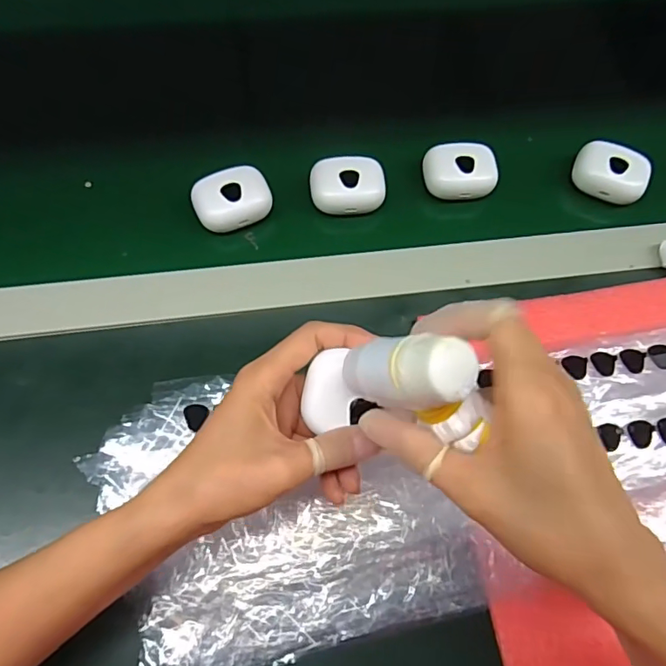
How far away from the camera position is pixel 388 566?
307mm

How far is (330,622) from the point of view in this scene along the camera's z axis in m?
0.297

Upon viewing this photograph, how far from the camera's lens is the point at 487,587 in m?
0.303

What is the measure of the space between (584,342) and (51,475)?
0.365 m

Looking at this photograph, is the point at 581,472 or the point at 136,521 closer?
the point at 581,472

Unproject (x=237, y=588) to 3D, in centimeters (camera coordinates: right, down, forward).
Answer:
(-5.7, 15.1, 30.1)

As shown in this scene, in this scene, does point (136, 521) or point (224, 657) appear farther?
point (224, 657)

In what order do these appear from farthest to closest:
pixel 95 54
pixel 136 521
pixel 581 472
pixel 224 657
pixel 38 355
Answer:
pixel 95 54, pixel 38 355, pixel 224 657, pixel 136 521, pixel 581 472

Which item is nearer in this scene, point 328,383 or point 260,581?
point 328,383

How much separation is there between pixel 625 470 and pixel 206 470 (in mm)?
262

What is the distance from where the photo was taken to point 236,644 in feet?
0.958

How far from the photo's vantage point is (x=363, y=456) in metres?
0.235

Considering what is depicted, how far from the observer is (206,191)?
0.391m

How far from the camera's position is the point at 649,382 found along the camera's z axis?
337 mm

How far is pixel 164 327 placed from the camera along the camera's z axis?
36.5cm

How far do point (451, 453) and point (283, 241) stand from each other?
0.264m

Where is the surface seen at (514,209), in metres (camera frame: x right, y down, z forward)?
(0.164, -0.111, 0.458)

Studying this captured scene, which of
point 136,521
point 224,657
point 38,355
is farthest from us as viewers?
point 38,355

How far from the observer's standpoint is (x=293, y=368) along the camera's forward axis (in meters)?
0.247

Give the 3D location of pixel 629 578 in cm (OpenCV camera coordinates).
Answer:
(10.4, 8.6, 17.7)

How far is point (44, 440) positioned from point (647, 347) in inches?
15.90

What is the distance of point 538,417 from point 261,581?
0.204 meters

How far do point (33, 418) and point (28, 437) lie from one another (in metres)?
0.012
